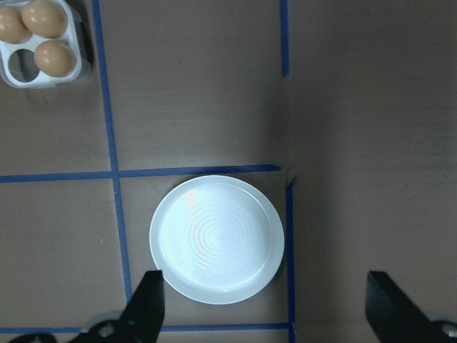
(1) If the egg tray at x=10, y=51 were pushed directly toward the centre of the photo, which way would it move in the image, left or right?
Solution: right
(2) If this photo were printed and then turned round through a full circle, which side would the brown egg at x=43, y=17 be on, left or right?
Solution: left
